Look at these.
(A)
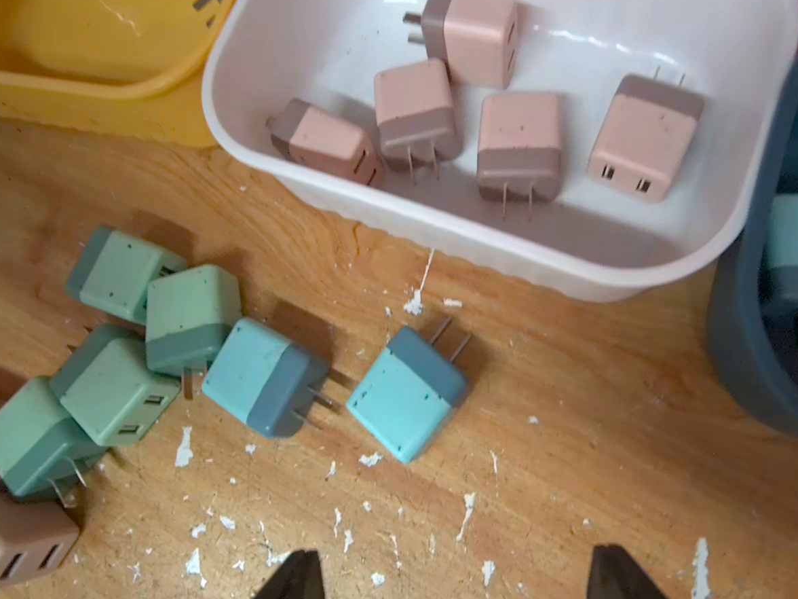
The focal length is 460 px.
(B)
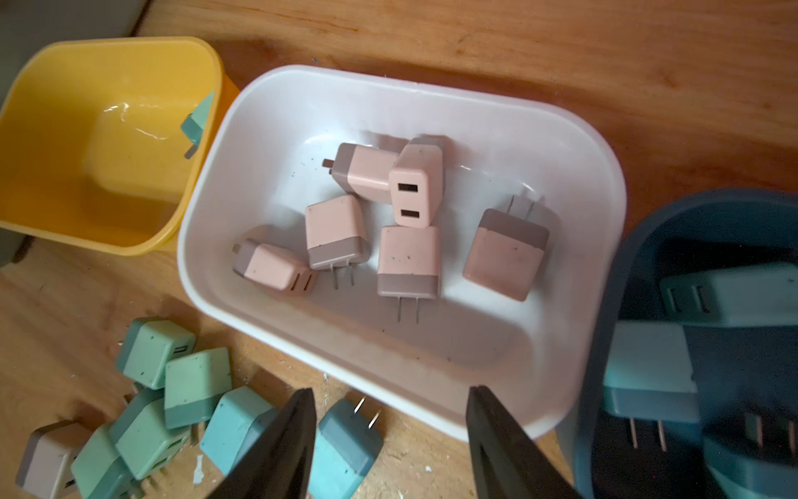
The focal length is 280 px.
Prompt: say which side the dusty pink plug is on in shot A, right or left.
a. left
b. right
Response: b

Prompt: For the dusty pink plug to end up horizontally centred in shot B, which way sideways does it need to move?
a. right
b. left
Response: a

